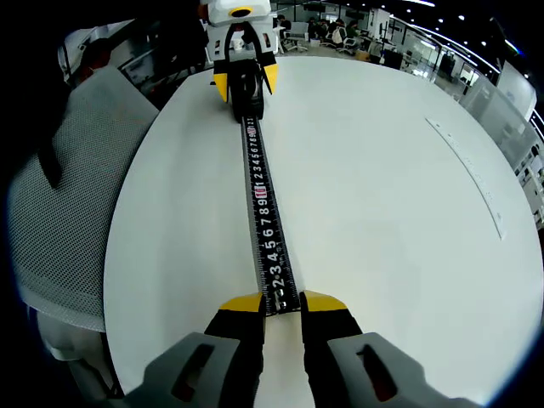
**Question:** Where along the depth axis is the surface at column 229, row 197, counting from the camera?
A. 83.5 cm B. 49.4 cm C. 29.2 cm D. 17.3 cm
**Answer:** D.

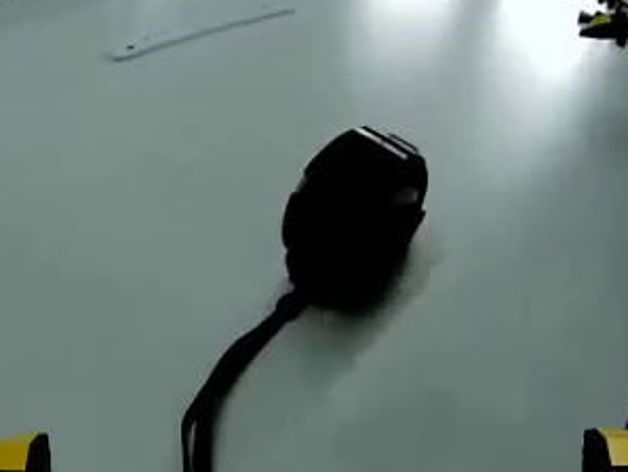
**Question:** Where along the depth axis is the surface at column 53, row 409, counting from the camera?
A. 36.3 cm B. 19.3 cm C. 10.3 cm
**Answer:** B.

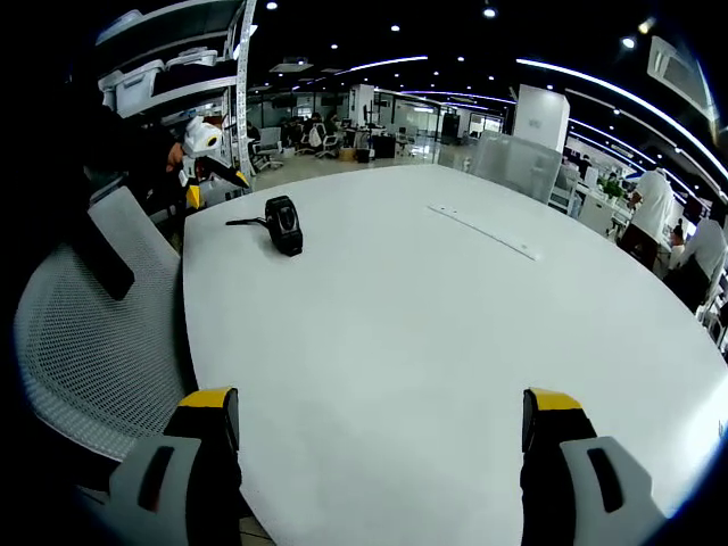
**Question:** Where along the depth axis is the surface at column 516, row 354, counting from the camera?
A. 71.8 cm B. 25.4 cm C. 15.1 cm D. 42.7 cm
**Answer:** B.

